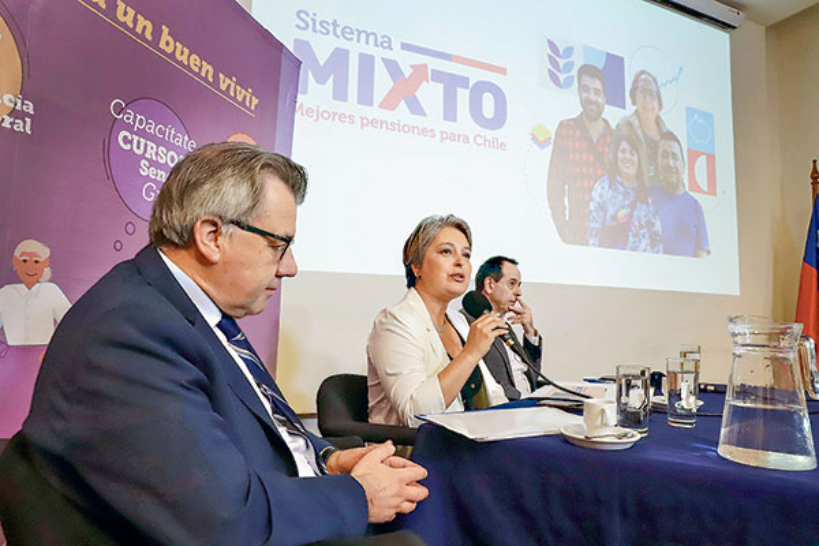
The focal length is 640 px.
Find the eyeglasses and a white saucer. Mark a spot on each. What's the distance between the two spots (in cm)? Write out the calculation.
Eyeglasses: at (265, 235), depth ≈ 112.9 cm
White saucer: at (598, 442), depth ≈ 100.6 cm
Difference in the image plane ≈ 64.5 cm
Depth difference = 112.9 - 100.6 = 12.3 cm
Straight-line distance = √(difference in the image plane² + depth difference²) = √(64.5² + 12.3²) = 65.7 cm
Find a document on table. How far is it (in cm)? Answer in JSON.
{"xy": [504, 422], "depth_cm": 119.0}
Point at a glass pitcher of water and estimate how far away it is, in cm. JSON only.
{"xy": [769, 396], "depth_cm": 92.5}
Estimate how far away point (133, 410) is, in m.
0.81
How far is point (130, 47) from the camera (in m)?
1.69
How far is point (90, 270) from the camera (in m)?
1.59
